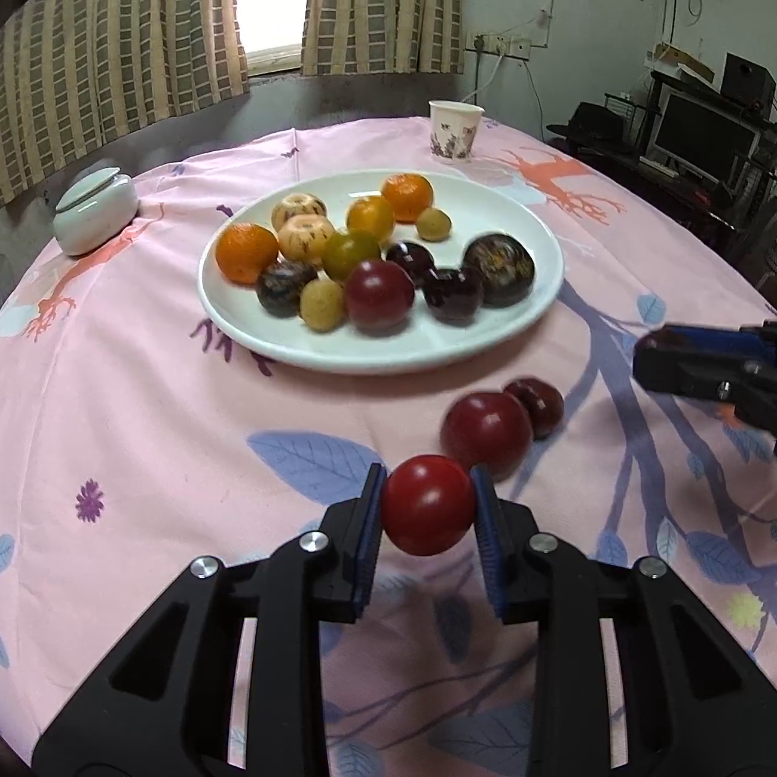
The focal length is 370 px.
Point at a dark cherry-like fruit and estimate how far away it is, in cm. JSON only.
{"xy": [538, 404], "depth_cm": 16.4}
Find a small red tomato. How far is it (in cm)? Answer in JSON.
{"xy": [428, 505], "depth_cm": 9.7}
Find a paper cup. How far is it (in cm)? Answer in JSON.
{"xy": [455, 132], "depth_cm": 39.1}
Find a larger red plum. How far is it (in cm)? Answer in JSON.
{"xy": [487, 434], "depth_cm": 14.0}
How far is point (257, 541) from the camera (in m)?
0.133
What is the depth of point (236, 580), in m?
0.066
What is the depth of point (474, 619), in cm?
11.8
